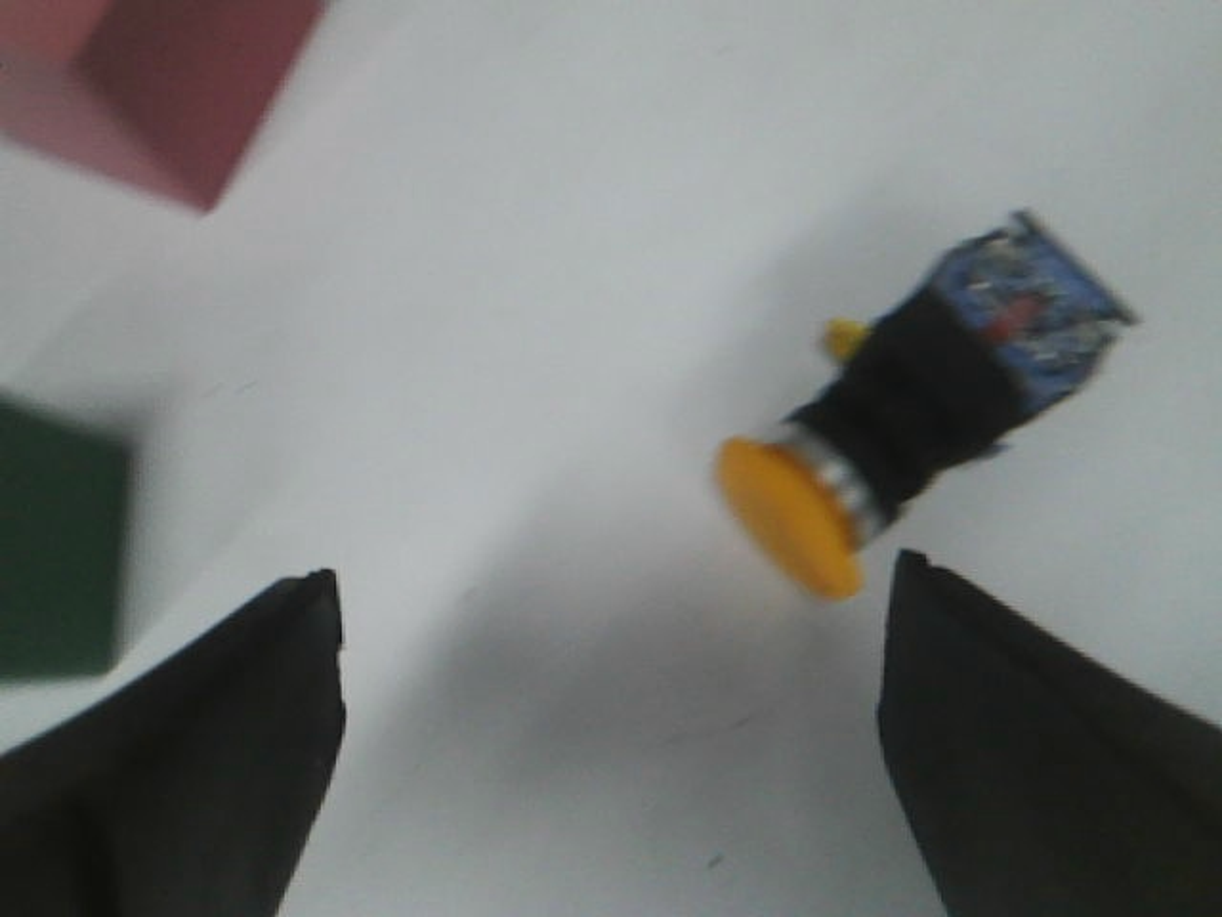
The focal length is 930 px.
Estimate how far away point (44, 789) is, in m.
0.064
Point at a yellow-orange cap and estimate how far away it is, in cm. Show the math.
Position in the image: (783, 505)
Edges: (722, 446), (860, 583)
Size in pixels = √((860 − 722)² + (583 − 446)²) = 194 px
Real size ≈ 3.6 cm
Depth = focal length × real size ÷ size in pixels = 930 × 3.6 ÷ 194 = 17.3 cm
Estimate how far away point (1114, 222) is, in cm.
21.3
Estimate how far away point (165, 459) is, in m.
0.218
